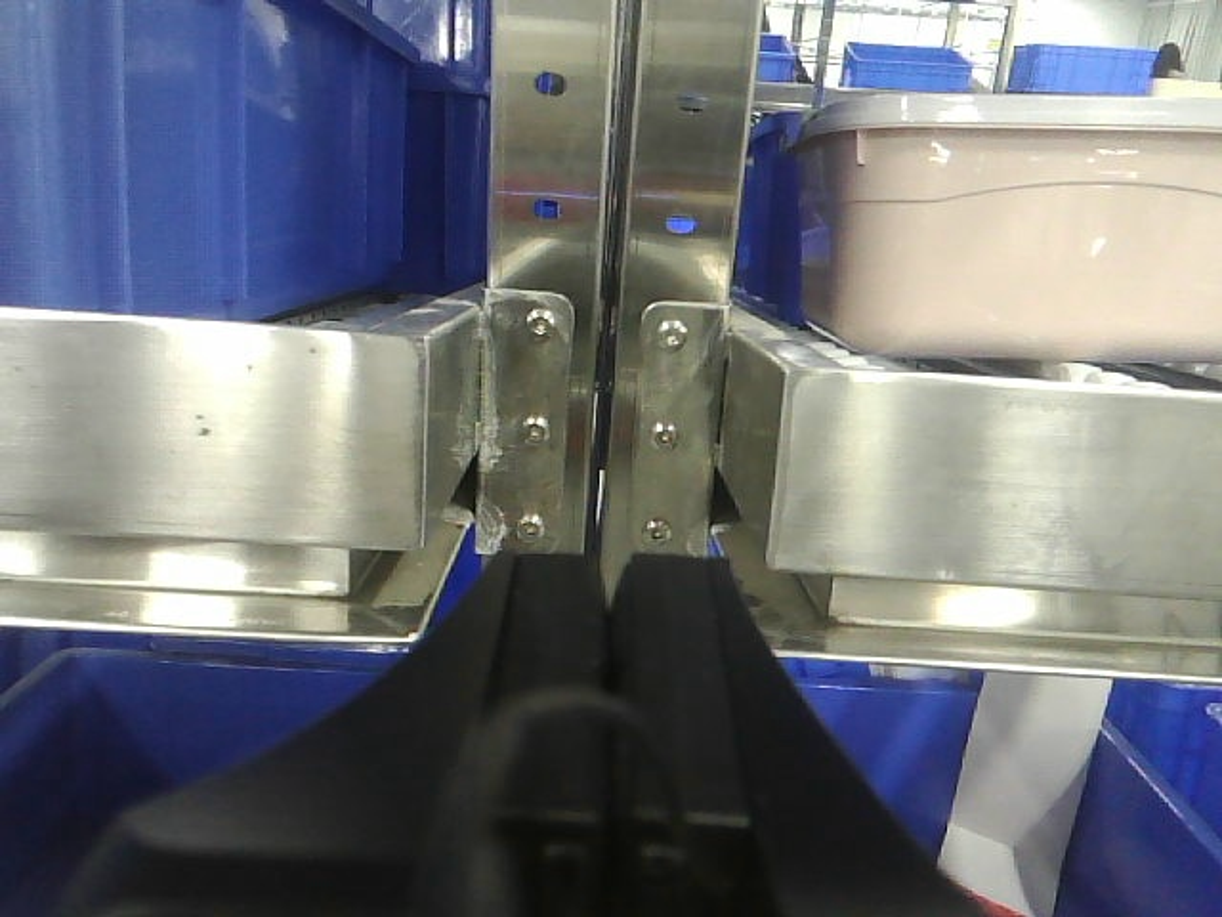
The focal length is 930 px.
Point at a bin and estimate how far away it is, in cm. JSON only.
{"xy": [1011, 228], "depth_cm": 52.2}
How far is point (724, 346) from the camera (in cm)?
39.1
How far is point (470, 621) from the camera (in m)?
0.094
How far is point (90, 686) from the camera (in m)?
0.831
